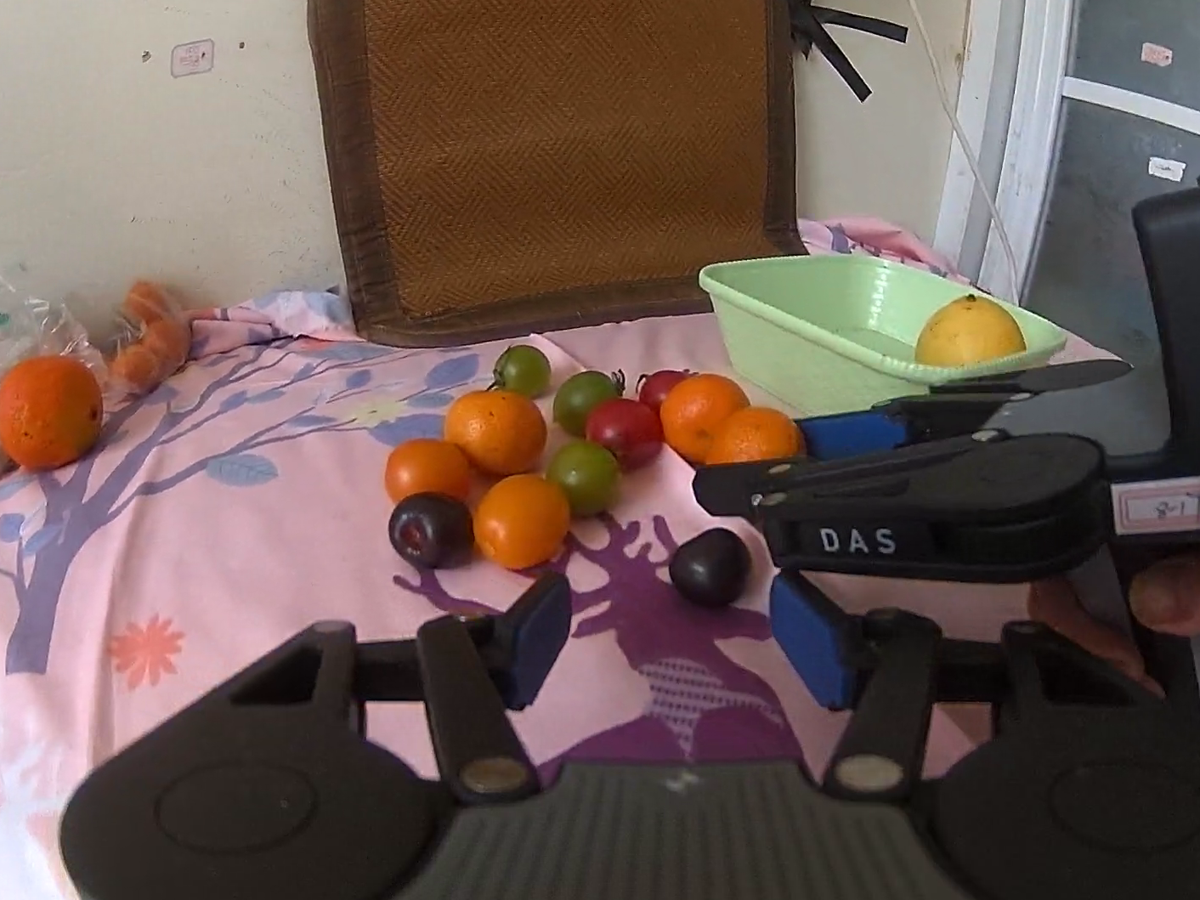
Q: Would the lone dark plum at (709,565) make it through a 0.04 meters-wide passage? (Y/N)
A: Y
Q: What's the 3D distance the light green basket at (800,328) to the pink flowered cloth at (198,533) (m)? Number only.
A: 0.273
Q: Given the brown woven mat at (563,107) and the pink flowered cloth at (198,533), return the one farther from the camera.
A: brown woven mat
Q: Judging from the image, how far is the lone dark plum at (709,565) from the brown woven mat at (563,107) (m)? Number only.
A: 0.379
